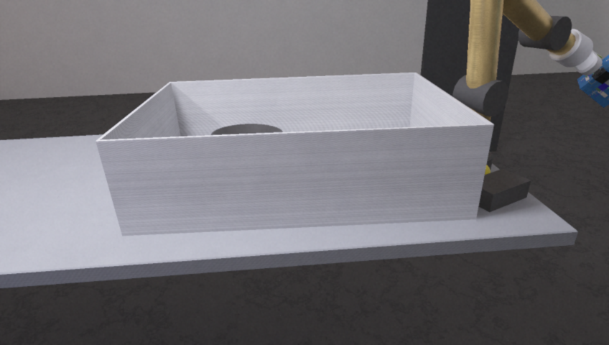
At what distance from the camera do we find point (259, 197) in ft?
2.059

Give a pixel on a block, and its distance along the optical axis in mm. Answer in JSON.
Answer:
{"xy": [502, 190], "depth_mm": 676}

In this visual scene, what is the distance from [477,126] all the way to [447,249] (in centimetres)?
19.8

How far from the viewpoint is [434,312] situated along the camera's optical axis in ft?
4.256

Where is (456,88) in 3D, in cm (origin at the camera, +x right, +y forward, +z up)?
(31.1, 79.2, 17.3)

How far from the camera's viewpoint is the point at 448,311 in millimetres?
1298

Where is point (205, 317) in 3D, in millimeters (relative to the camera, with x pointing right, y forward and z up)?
(-334, 1308, -489)

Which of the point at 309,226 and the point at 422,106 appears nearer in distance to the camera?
the point at 309,226

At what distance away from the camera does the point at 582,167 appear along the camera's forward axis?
7.405ft

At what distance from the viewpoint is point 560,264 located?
58.92 inches

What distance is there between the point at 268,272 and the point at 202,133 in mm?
718

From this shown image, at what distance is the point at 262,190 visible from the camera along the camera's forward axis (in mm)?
623

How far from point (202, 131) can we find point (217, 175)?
415 mm

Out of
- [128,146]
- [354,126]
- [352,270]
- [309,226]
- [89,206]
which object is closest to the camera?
[128,146]

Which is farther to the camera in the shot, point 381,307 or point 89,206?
point 381,307

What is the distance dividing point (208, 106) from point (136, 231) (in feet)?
1.352

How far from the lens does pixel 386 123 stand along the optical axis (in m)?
1.000

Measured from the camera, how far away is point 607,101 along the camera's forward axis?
98.5cm
